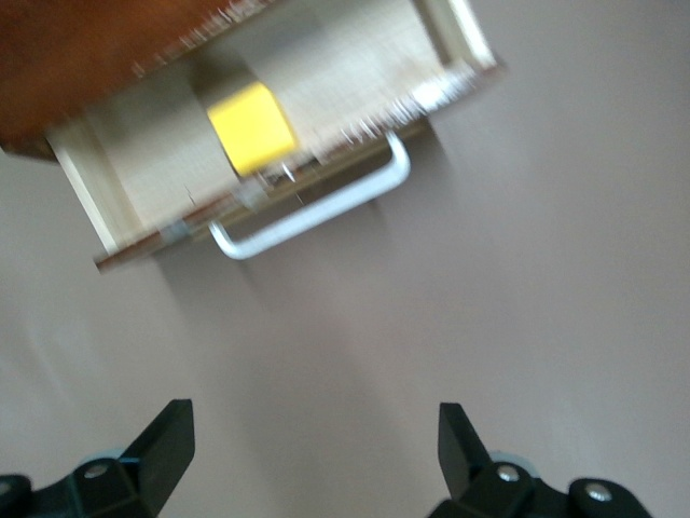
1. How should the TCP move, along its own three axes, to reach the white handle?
Right: 4.9 cm, up: 10.8 cm, forward: 19.1 cm
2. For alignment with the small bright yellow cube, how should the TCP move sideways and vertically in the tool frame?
Left: 5.9 cm, up: 14.3 cm
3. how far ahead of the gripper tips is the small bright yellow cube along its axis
Approximately 16.2 cm
